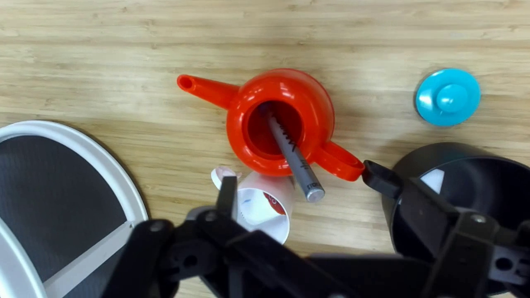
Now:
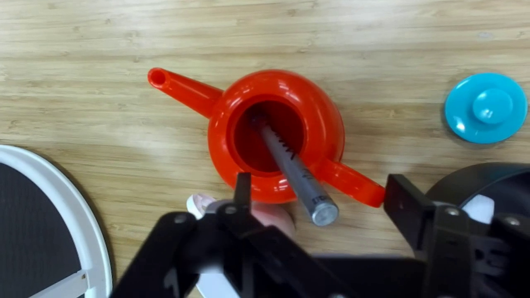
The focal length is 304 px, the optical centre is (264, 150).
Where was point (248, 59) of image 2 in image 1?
[254, 49]
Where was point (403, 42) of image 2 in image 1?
[386, 38]
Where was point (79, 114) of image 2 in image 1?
[107, 94]
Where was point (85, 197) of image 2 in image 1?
[119, 163]
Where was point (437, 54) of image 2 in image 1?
[414, 49]
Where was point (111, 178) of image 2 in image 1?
[140, 148]
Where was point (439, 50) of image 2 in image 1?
[416, 46]
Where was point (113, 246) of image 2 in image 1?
[148, 201]
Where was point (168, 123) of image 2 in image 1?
[186, 103]
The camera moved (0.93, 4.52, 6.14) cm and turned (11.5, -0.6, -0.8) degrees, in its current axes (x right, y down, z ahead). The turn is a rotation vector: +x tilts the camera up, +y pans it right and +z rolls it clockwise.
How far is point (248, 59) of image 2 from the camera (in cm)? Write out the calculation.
Match in image 1: (254, 49)
Lens distortion: small
Without the rotation = (254, 49) rotated by (-11.5, 0.6, 0.8) degrees = (259, 113)
Parallax in y = 113 − 59 = 54 px
Pixels from centre = 113 − 150 = -37 px
Depth = (focal length × move down − pixels from centre × move ahead) ÷ parallax = (304 × 4.52 − (-37) × 6.14) ÷ 54 = (1374.08 − (-227.18)) ÷ 54 = 1601.26 ÷ 54 = 29.7 cm
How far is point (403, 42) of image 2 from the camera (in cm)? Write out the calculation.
Match in image 1: (386, 38)
Lens distortion: small
Without the rotation = (386, 38) rotated by (-11.5, 0.6, 0.8) degrees = (385, 105)
Parallax in y = 105 − 42 = 63 px
Pixels from centre = 105 − 150 = -45 px
Depth = (focal length × move down − pixels from centre × move ahead) ÷ parallax = (304 × 4.52 − (-45) × 6.14) ÷ 63 = (1374.08 − (-276.3)) ÷ 63 = 1650.38 ÷ 63 = 26.2 cm
